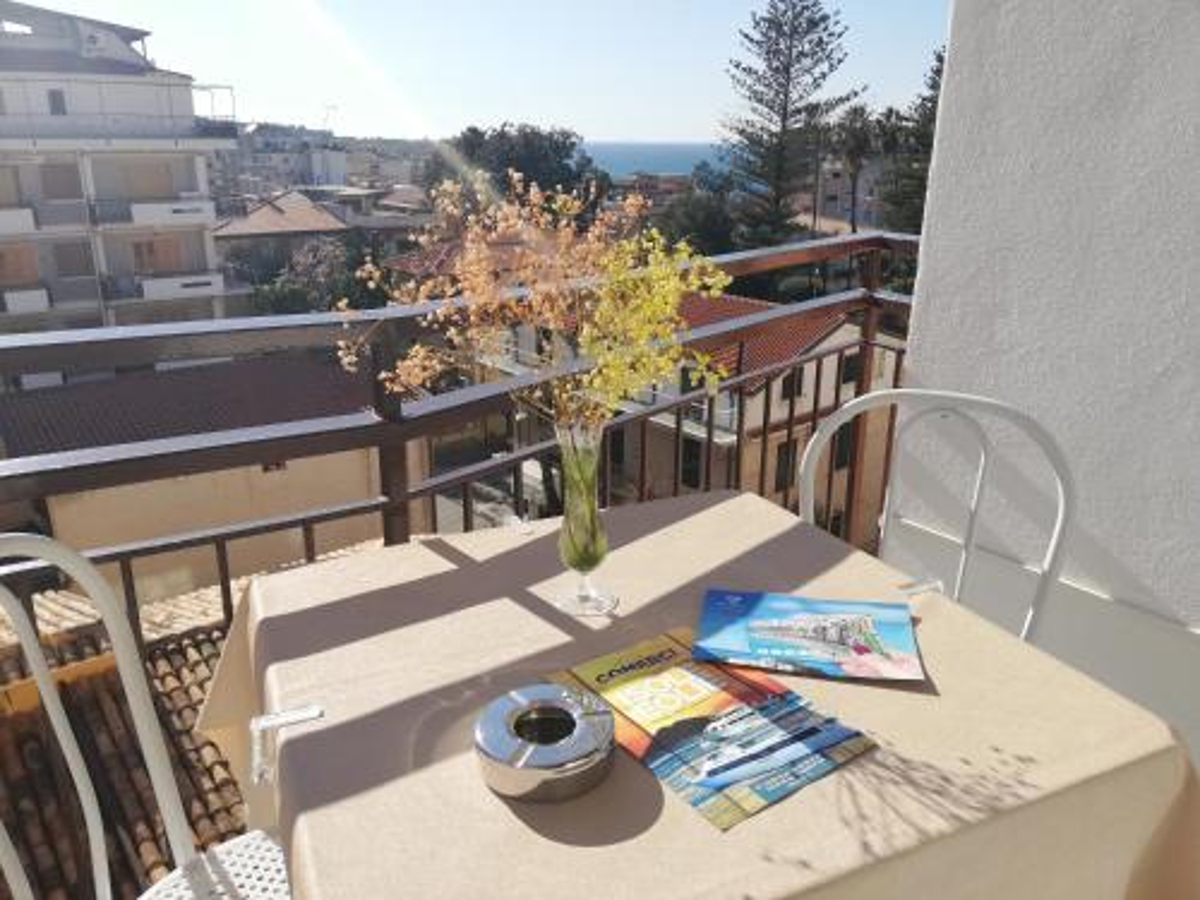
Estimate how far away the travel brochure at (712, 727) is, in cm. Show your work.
Opposite edges: (554, 677), (874, 747)
Actual span ≈ 35.2 cm
Apparent span = √((874 − 554)² + (747 − 677)²) = 328 px
Focal length ≈ 930 px
Depth = focal length × actual span / apparent span = 930 × 35.2 / 328 = 99.8 cm
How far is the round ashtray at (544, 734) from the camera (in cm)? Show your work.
Opposite edges: (473, 741), (616, 741)
Actual span ≈ 14.4 cm
Apparent span = 616 − 473 = 143 px
Depth = focal length × actual span / apparent span = 930 × 14.4 / 143 = 93.7 cm
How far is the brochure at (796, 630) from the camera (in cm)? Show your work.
Opposite edges: (696, 627), (919, 644)
Actual span ≈ 28.6 cm
Apparent span = √((919 − 696)² + (644 − 627)²) = 224 px
Depth = focal length × actual span / apparent span = 930 × 28.6 / 224 = 118.7 cm
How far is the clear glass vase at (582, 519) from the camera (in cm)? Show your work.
Opposite edges: (575, 424), (592, 616)
Actual span ≈ 25.2 cm
Apparent span = √((592 − 575)² + (616 − 424)²) = 193 px
Depth = focal length × actual span / apparent span = 930 × 25.2 / 193 = 121.4 cm
